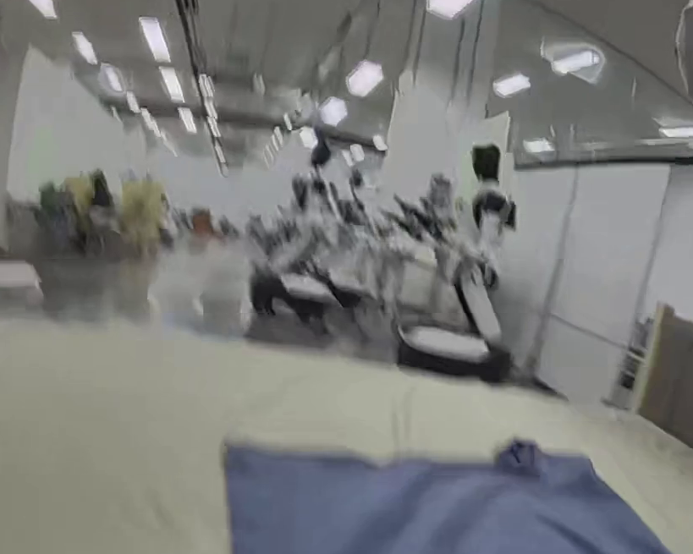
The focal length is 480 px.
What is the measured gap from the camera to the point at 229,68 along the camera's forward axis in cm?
836.5

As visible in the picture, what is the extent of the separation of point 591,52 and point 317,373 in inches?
360.40

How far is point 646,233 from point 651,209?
168 mm

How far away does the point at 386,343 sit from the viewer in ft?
13.40

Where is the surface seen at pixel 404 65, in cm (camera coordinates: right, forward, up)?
(89.9, 692.2, 320.0)

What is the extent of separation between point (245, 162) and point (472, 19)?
4.56 meters

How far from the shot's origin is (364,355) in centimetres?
355.0

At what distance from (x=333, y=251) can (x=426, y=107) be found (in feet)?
8.46

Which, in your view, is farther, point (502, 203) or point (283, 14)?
point (283, 14)

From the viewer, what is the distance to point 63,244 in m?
6.17

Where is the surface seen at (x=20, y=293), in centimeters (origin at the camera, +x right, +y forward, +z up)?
(-140.4, 179.8, 1.4)

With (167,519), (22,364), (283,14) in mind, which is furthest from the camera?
(283,14)

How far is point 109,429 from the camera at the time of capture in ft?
1.94

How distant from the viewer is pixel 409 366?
298.9cm

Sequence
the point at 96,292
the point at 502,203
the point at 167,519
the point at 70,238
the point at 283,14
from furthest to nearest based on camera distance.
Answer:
the point at 283,14 > the point at 70,238 > the point at 96,292 > the point at 502,203 > the point at 167,519

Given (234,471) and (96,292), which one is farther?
(96,292)

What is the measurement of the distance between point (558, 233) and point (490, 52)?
13.232ft

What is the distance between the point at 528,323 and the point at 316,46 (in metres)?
6.67

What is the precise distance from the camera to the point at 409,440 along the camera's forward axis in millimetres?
769

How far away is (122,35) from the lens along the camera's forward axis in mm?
7339

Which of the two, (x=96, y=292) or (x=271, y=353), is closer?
(x=271, y=353)

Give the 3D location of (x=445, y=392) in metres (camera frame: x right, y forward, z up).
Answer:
(0.246, 1.142, -0.274)

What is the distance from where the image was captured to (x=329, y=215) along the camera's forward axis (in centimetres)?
434.6
